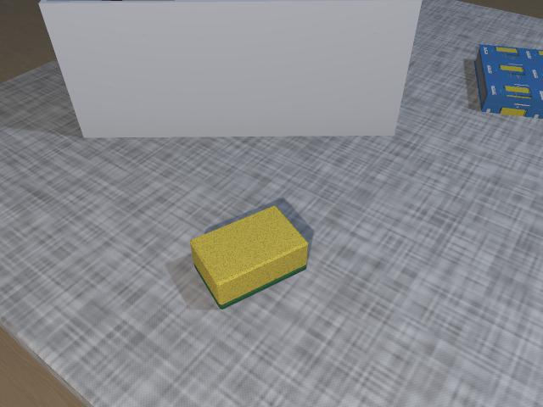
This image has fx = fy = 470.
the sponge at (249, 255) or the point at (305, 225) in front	The sponge at (249, 255)
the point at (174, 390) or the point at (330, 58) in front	The point at (174, 390)
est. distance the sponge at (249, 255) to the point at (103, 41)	0.299 metres
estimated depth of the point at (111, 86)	0.558 metres
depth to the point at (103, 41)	0.521 metres
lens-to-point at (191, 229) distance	0.487 metres
